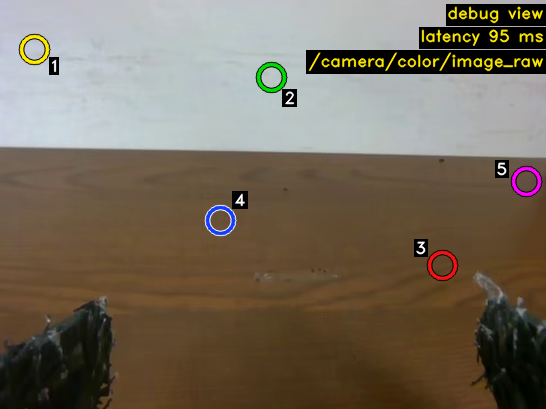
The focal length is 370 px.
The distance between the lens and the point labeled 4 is 44 centimetres.
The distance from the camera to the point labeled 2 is 55 centimetres.
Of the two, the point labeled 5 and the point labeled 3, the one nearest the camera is the point labeled 3.
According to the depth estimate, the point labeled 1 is 51 centimetres from the camera.
